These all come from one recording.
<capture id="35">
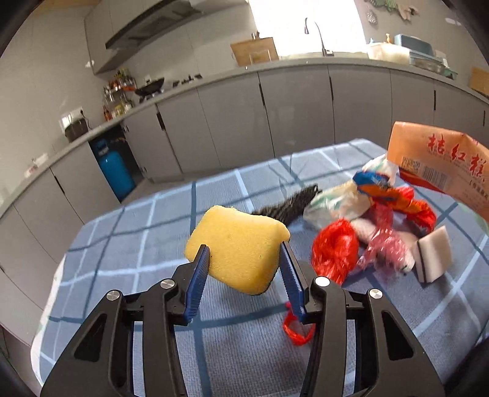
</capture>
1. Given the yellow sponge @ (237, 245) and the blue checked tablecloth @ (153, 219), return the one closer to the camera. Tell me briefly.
I'd say the yellow sponge.
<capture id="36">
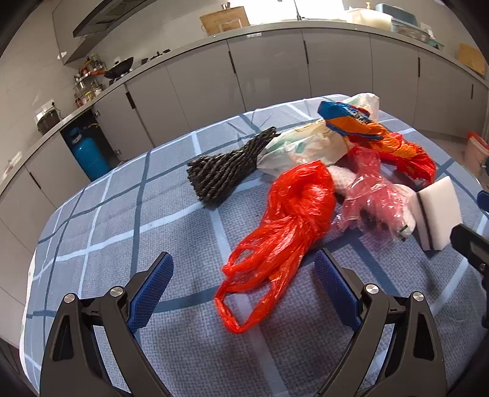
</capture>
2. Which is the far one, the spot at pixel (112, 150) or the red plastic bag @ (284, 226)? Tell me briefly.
That would be the spot at pixel (112, 150).
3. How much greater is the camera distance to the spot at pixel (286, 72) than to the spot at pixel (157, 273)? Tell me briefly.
Roughly 793 mm.
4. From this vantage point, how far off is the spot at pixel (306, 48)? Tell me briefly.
That's 748 mm.
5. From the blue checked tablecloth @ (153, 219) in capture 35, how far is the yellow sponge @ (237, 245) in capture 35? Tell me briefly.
Approximately 307 mm.
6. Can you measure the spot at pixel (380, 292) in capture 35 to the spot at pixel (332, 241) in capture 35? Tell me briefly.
It comes to 121 mm.
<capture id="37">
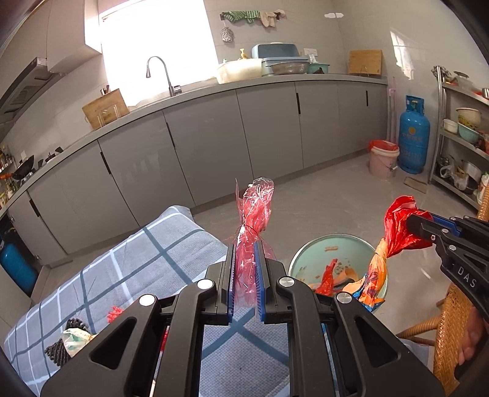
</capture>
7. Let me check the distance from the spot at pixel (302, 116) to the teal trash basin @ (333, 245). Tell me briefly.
It comes to 1018 mm.
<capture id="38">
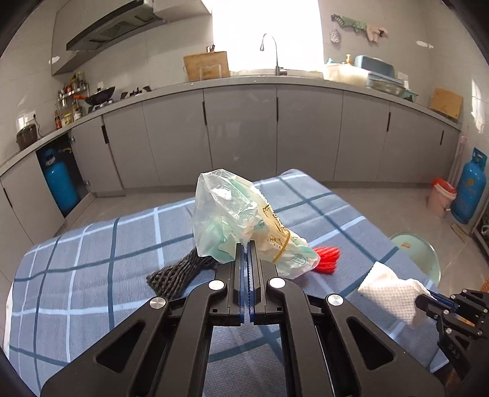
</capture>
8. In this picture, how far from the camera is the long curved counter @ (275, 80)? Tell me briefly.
The camera is 892 mm from the long curved counter @ (275, 80).
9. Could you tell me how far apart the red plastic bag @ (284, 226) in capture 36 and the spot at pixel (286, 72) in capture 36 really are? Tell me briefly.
Straight line: 1095 mm.
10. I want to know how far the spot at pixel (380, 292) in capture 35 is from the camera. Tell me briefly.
61 mm from the camera.
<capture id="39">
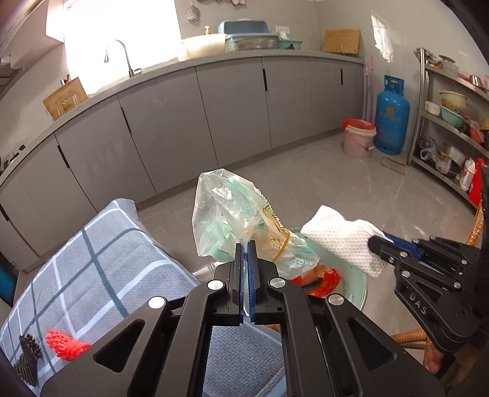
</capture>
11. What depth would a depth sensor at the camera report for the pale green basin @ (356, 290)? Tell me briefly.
About 264 mm.
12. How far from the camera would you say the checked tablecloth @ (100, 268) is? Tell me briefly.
219 mm.
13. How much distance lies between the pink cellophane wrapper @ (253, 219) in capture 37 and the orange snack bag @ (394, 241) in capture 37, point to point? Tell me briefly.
My estimate is 133 mm.
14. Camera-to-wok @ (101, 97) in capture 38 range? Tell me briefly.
Maybe 1087 mm.
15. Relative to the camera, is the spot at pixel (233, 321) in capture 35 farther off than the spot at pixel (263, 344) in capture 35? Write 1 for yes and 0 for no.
1
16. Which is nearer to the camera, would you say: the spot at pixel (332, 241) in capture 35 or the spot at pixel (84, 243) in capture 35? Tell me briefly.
That would be the spot at pixel (332, 241) in capture 35.
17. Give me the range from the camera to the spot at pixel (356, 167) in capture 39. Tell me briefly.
Around 1146 mm.
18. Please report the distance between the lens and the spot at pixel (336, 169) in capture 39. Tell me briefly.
1159 mm or so.
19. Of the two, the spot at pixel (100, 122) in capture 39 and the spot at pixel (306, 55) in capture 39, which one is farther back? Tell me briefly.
The spot at pixel (306, 55) in capture 39 sits farther back.
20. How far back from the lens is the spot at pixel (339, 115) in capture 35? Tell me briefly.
Depth: 970 mm.
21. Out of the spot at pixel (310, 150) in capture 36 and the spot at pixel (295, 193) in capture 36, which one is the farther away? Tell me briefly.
Probably the spot at pixel (310, 150) in capture 36.
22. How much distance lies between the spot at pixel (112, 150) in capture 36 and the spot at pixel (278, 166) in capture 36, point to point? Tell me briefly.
Looks like 1943 mm.
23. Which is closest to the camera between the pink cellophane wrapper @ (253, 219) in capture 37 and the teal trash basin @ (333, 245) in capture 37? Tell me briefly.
The nearer one is the pink cellophane wrapper.
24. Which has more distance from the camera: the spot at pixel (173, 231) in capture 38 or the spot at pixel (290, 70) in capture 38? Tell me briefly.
the spot at pixel (290, 70) in capture 38
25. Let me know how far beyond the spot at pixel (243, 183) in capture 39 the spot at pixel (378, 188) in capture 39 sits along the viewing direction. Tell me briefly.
The gap is 817 mm.
